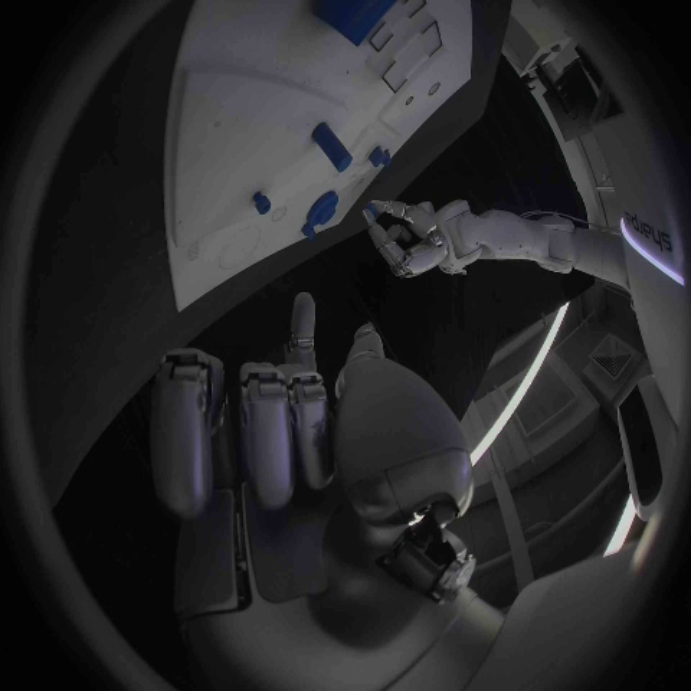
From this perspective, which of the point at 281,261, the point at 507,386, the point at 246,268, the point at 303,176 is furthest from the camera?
the point at 507,386

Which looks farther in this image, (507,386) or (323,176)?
(507,386)

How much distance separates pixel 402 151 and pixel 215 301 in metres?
0.424

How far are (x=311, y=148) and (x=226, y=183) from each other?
84mm

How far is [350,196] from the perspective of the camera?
0.346 metres

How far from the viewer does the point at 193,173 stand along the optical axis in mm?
77

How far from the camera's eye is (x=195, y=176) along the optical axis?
7.9 cm

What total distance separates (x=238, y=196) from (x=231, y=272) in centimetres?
12.6

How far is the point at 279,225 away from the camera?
0.241 m

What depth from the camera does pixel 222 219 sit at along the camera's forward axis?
0.424ft

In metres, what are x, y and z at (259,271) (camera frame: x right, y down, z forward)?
(-0.146, -0.105, 0.319)

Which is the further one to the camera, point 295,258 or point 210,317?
point 295,258

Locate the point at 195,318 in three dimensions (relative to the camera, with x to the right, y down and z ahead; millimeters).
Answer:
(-221, -31, 242)

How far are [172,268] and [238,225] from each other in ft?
0.249

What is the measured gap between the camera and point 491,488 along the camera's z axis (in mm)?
1908

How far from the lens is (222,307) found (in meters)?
0.297

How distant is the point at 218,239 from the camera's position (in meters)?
0.161

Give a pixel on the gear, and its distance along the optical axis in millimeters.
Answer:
(321, 215), 283 millimeters
